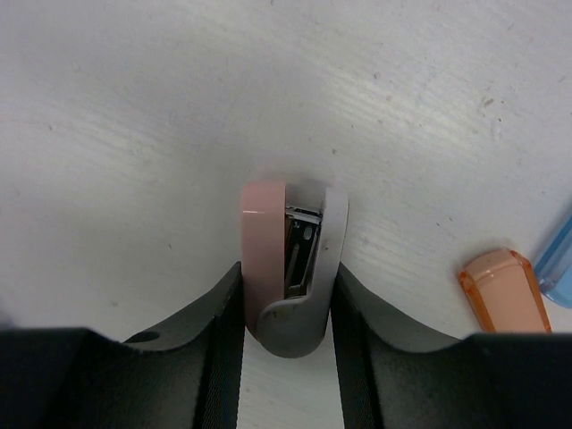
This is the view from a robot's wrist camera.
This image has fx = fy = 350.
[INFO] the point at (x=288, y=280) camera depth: 5 in.
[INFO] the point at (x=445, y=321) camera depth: 6 in.
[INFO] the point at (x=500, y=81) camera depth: 5 in.
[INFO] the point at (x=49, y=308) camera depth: 6 in.
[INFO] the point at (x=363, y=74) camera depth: 5 in.
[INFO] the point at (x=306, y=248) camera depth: 5 in.
